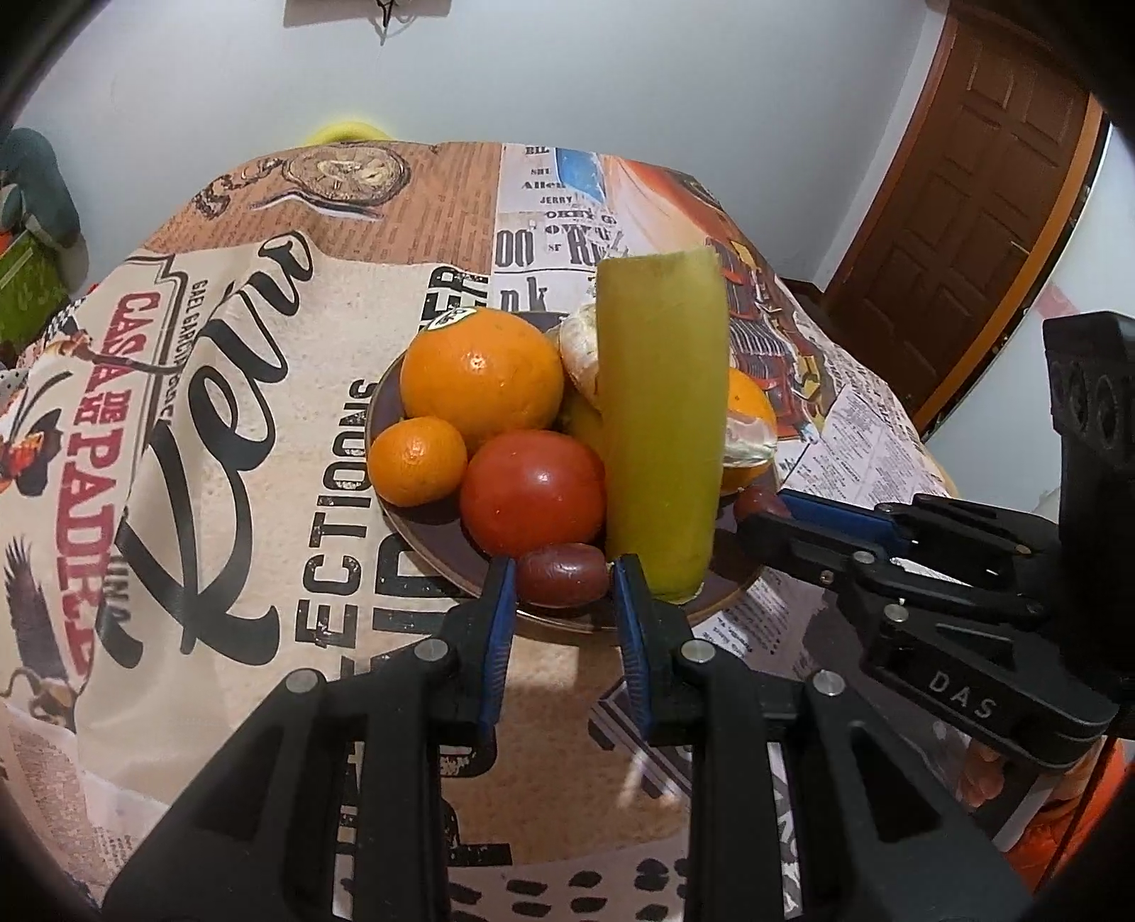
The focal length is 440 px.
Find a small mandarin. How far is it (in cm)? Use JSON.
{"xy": [417, 462], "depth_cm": 13.0}
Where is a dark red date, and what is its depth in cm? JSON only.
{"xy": [562, 573], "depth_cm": 11.9}
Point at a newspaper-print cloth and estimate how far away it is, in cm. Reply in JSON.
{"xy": [235, 440], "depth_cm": 15.8}
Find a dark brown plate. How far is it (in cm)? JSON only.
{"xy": [445, 540], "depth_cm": 13.9}
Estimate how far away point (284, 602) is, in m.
0.126
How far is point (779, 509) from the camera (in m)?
0.147
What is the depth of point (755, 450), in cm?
14.5
